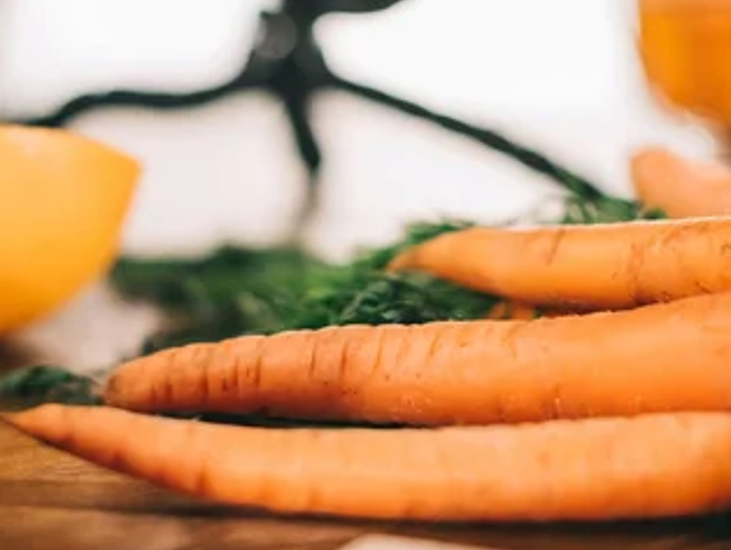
Going straight from the orange carrot at pixel (466,462) to the green leafy herb at pixel (315,285) covers 10 cm.
Along the camera's viewing axis, the green leafy herb at pixel (315,285) is 50 cm out.
Out of the tripod and the orange carrot at pixel (466,462), closest to the camera is the orange carrot.
